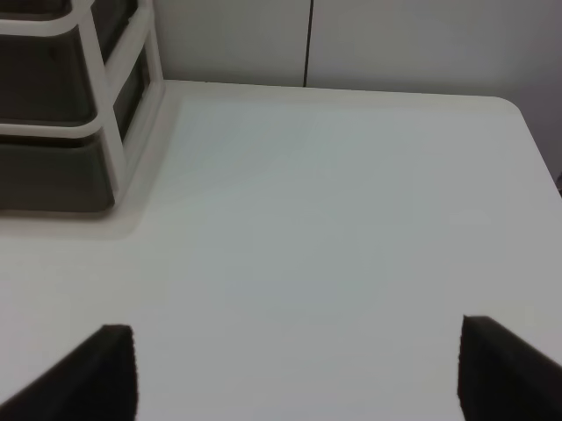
How far from point (139, 209) is point (279, 230), in cm? Just the number. Answer: 14.0
Point (132, 344) or point (46, 138): which one is farther away from the camera? Answer: point (46, 138)
please estimate depth for point (57, 37)
In cm, please. Just the number. Answer: 38.0
In this picture, how far from the camera is point (279, 230), in cm? Just the number. Answer: 50.3
Estimate the camera's range to point (498, 398). In cm, please. Just the number. Answer: 9.9
Give me the range from the camera to point (139, 209). In cm, please. Just the number. Answer: 51.8
